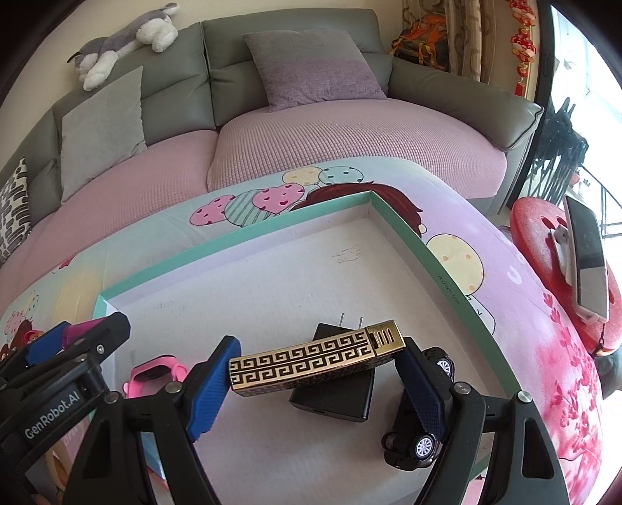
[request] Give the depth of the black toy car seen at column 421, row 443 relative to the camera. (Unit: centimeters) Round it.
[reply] I'd estimate 9 cm.
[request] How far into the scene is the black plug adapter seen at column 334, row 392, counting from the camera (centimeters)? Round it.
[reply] About 11 cm.
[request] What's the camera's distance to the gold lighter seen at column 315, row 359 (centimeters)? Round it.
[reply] That's 10 cm.
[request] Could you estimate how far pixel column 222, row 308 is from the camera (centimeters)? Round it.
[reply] Roughly 18 cm from the viewpoint.
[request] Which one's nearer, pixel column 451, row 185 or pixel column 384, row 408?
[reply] pixel column 384, row 408
